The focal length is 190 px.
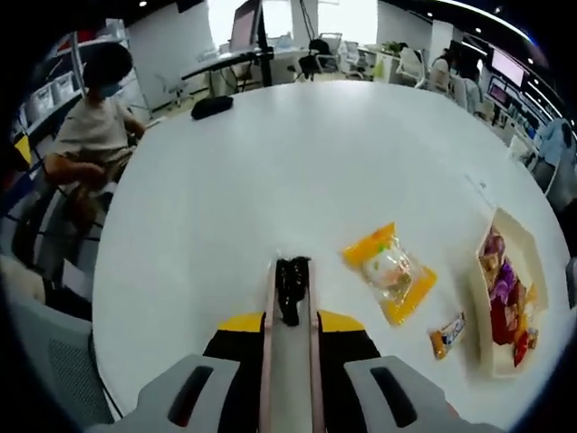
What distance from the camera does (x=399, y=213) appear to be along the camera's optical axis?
170 mm

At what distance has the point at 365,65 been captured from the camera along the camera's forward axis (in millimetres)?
2850

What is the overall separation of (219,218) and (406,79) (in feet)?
13.028

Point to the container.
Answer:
(529, 262)

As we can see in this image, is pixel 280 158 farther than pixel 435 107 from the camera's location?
No

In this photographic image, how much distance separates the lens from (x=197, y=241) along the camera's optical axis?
6.58 inches

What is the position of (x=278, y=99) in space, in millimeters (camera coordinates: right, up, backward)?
(-23, 259, -366)

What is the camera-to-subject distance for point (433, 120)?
0.322m

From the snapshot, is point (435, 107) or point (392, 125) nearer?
point (392, 125)

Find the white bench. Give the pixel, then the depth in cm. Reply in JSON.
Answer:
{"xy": [271, 162], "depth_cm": 22.5}

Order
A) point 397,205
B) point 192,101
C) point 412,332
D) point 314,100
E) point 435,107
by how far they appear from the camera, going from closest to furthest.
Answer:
point 412,332, point 397,205, point 314,100, point 435,107, point 192,101

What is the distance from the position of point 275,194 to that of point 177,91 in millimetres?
4361

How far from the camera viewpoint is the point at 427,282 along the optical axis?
0.117m

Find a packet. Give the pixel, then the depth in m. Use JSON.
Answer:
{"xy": [390, 272], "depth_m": 0.125}

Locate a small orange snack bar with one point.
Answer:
(447, 335)

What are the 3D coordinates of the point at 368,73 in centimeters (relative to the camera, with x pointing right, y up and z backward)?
(164.6, 302.6, -295.3)

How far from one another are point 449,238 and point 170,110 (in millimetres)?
4253

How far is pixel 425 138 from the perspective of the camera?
0.858ft

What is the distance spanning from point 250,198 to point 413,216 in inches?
6.65

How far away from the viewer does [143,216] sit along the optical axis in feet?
0.634

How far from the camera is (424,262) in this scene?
5.40 inches
